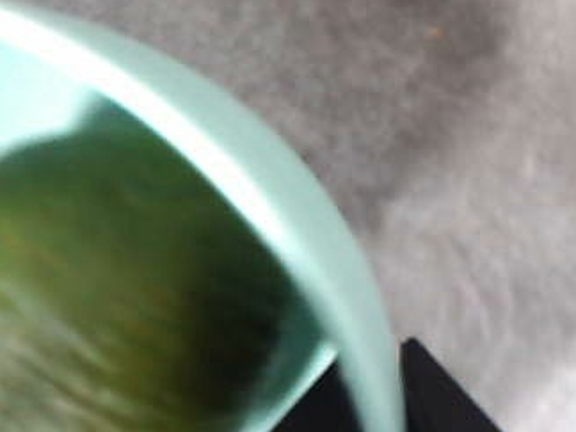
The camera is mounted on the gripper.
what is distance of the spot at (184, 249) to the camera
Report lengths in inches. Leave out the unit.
4.3
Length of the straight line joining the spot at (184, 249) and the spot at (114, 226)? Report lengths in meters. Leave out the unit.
0.009
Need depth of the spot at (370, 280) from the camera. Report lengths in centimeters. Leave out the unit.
14.1
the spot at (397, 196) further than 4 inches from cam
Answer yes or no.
Yes
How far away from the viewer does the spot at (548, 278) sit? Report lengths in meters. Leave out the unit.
0.135
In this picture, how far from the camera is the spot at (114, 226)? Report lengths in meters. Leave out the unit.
0.108
